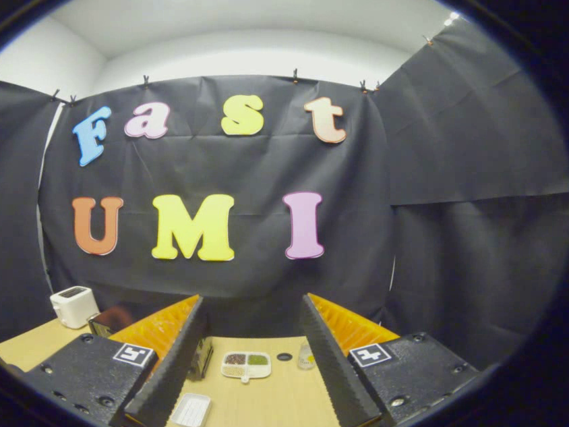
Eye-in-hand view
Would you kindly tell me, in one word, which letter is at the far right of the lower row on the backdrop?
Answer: I
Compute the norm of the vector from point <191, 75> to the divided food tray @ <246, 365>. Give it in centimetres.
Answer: 149.1cm
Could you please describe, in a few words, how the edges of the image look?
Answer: Dark, curved fisheye vignetting
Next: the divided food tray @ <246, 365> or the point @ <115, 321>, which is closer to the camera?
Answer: the point @ <115, 321>
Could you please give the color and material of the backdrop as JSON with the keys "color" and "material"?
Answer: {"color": "black", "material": "fabric"}
